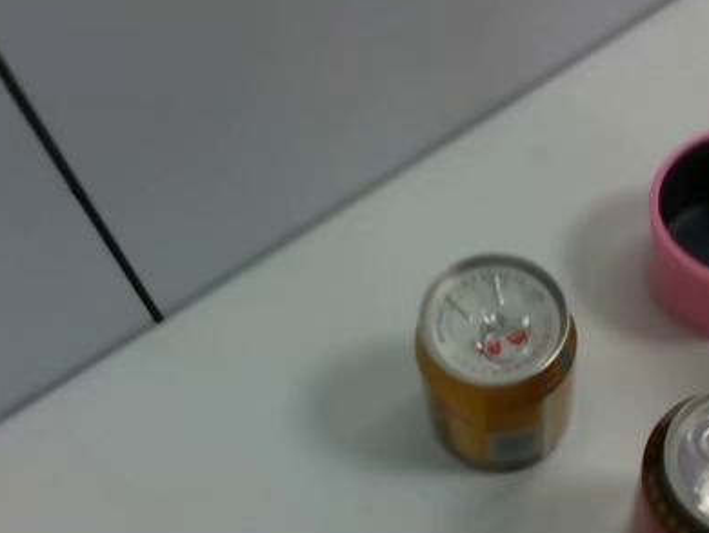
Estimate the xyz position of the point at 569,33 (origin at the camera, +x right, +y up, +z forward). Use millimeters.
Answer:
(110, 119, 571)

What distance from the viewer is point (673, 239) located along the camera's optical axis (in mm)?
514

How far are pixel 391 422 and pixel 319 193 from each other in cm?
12.2

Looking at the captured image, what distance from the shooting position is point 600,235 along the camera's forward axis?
532 millimetres

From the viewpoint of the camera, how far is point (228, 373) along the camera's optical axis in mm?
513

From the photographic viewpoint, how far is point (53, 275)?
0.470 m

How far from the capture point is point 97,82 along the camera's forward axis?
413 millimetres

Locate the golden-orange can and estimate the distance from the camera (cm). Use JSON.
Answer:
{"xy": [493, 362], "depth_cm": 40.2}

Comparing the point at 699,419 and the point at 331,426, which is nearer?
the point at 699,419

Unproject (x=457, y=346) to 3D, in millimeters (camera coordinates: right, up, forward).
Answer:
(38, -30, 410)

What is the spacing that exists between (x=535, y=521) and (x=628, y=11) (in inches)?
11.14

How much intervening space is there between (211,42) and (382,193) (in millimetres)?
154

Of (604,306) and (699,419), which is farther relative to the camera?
(604,306)

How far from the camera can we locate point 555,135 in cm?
57.0

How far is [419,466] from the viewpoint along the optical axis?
472 millimetres

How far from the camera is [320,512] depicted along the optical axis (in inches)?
18.36

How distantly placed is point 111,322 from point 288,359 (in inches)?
3.29
